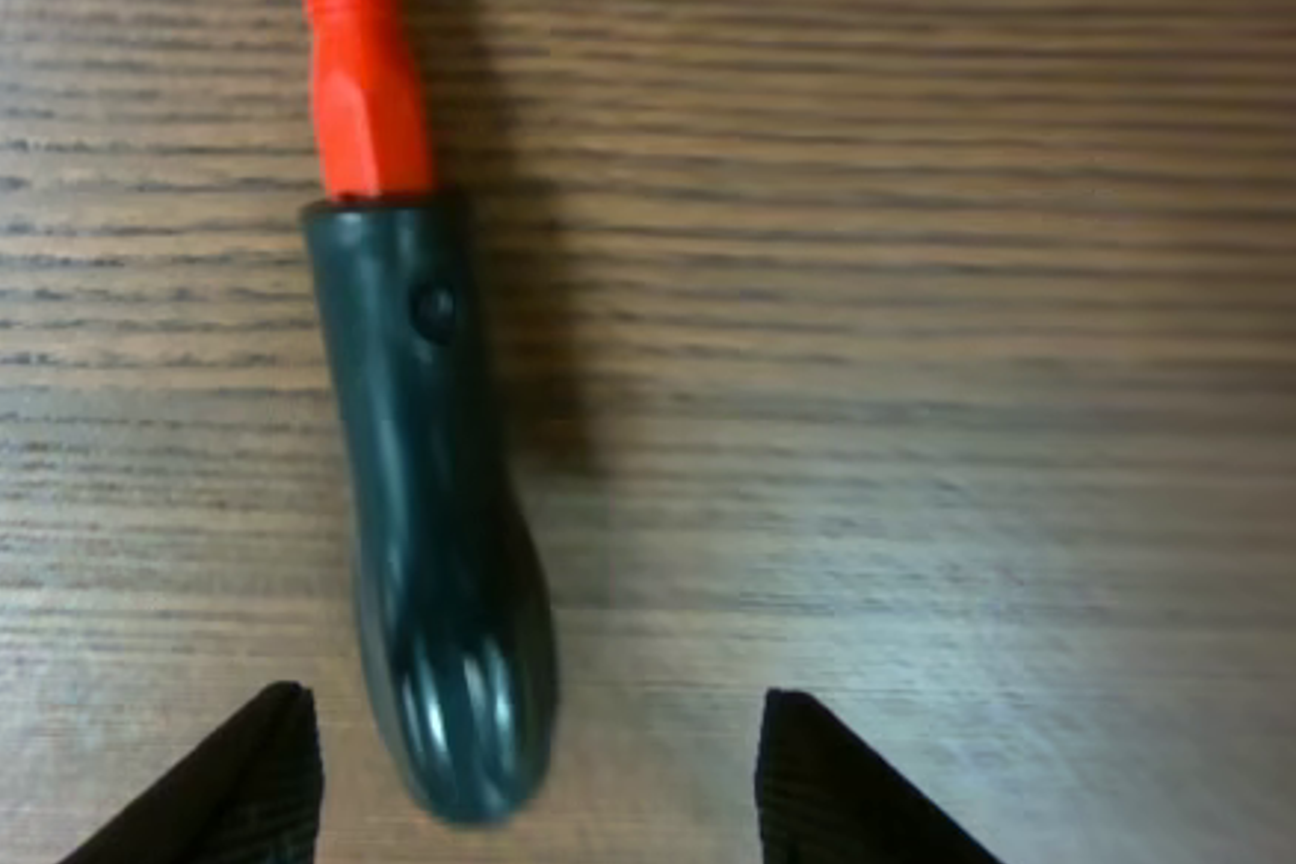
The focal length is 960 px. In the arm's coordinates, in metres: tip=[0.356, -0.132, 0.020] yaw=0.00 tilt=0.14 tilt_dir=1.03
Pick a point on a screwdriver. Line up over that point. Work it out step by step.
Screwdriver: at (448, 578)
Going straight down, the gripper lands at: (532, 658)
Gap right in the picture ≈ -0.009 m
Gap up in the picture ≈ 0.011 m
Picture right, in the arm's axes = (cos(yaw), sin(yaw)) = (cos(0.00), sin(0.00)) = (1.000, 0.000)
Picture up, in the arm's axes = (-sin(yaw), cos(yaw)) = (0.000, 1.000)
Move = gap right * picture right + gap up * picture up = -0.009 * (1.000, 0.000) + 0.011 * (0.000, 1.000) = (-0.009, 0.011) m
Target = tip + move = (0.356, -0.132) + (-0.009, 0.011) = (0.347, -0.121) m
Distance to move = sqrt((-0.009)^2 + 0.011^2) = 0.014 m
Lined up before moving (within 0.02 m)? 0.014 < 0.02, so yes
